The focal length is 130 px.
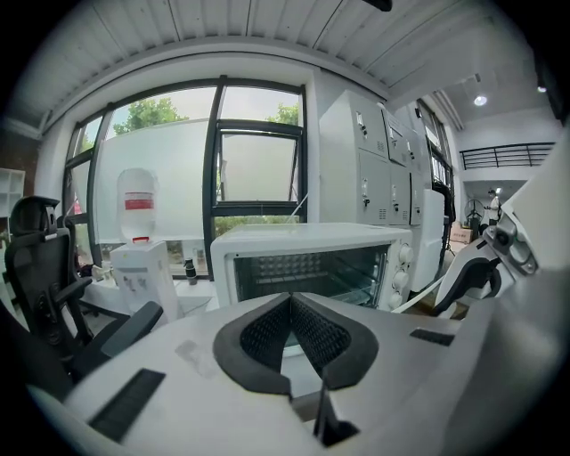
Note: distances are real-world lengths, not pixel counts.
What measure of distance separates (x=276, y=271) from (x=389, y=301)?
0.35m

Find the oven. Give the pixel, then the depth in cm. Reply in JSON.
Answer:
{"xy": [313, 263], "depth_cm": 47.9}

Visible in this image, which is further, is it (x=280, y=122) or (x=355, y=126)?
(x=280, y=122)

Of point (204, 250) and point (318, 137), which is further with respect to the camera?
point (204, 250)

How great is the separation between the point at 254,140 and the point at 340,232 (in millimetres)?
1386

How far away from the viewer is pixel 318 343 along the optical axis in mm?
67

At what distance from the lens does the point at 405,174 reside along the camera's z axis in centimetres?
78.0

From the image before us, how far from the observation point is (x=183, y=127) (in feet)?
3.09

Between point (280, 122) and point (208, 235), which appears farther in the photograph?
point (280, 122)

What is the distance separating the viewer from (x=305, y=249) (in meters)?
0.19

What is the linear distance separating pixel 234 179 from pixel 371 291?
53.65 inches

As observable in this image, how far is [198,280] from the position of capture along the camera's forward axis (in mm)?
1111

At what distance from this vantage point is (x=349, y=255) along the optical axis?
39.3 cm

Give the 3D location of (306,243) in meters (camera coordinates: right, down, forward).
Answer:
(0.026, 0.023, 0.189)

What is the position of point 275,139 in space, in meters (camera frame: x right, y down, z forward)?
(-0.131, -0.919, 1.254)

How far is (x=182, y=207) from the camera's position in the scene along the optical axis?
3.449ft

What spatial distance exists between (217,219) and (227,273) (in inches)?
47.03

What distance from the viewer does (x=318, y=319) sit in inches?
2.73
